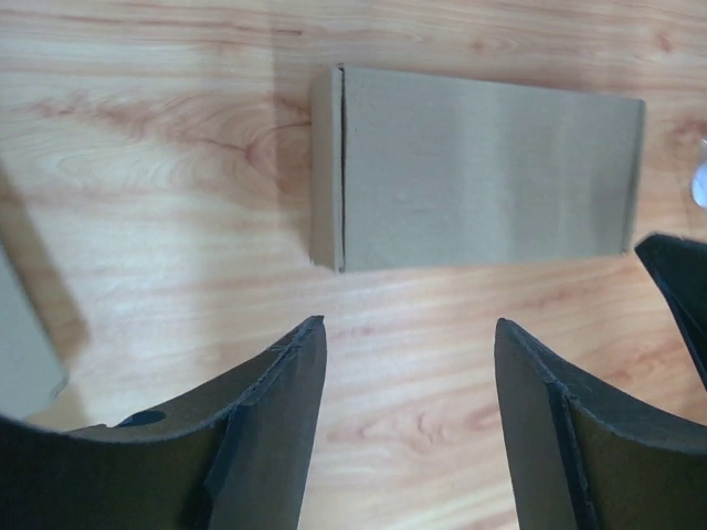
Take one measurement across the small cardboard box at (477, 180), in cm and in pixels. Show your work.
Physical size: about 8.9 cm
Opposite edges: (477, 81), (477, 263)
Size in the image = 263 - 81 = 182 px
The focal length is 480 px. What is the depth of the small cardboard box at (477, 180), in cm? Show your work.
Distance from the camera = focal length * physical size / size in the image = 480 * 8.9 / 182 = 23.5 cm
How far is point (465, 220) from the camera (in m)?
0.24
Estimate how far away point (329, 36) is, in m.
0.24
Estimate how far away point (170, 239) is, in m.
0.24
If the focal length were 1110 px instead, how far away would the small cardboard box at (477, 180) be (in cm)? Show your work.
Distance from the camera = focal length * physical size / size in the image = 1110 * 8.9 / 182 = 54.3 cm
